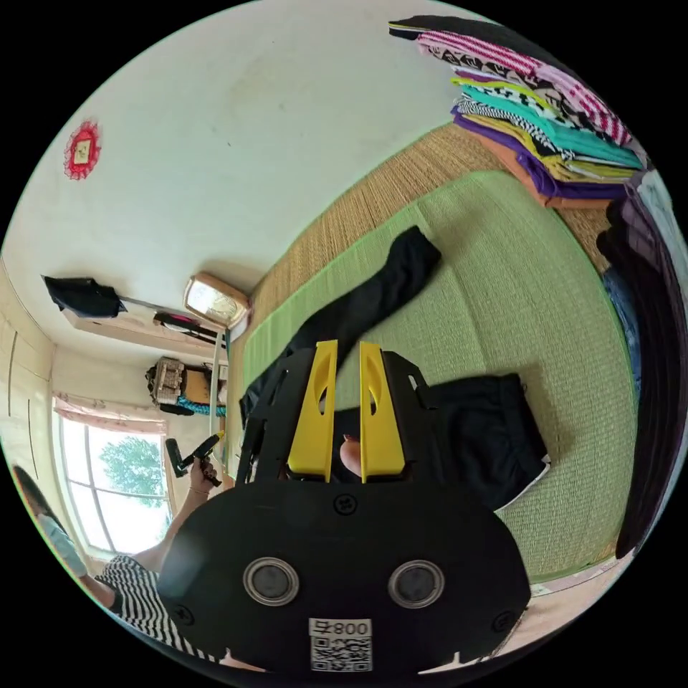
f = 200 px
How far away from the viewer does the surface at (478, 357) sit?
About 26.1 cm.
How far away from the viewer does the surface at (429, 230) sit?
About 34.6 cm.
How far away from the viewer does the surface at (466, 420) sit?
About 25.5 cm.
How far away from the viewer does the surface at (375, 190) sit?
About 48.2 cm.
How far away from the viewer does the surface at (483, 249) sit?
About 26.7 cm.
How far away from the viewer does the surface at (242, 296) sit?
About 101.2 cm.
